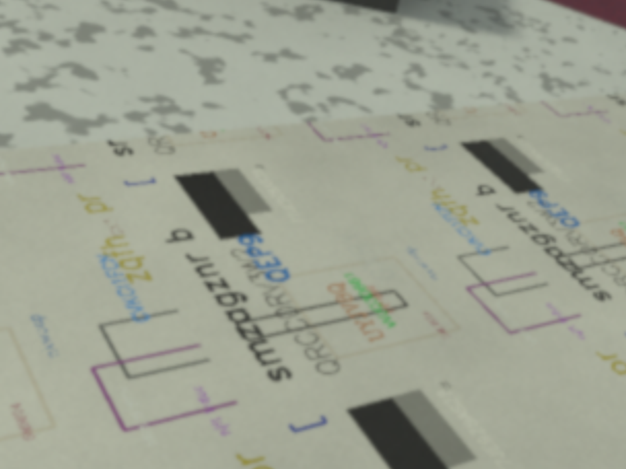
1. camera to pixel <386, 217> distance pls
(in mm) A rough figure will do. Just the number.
201
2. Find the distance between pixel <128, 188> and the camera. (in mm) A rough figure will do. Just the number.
195
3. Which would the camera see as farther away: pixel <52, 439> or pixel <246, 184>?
pixel <246, 184>
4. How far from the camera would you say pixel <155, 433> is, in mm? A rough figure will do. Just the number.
143
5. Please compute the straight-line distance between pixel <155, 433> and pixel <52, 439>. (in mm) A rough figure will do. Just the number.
14
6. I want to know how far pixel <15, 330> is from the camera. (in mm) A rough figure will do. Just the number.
157
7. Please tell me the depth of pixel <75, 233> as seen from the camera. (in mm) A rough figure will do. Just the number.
180
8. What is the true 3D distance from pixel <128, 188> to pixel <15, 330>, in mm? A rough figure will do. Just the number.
46
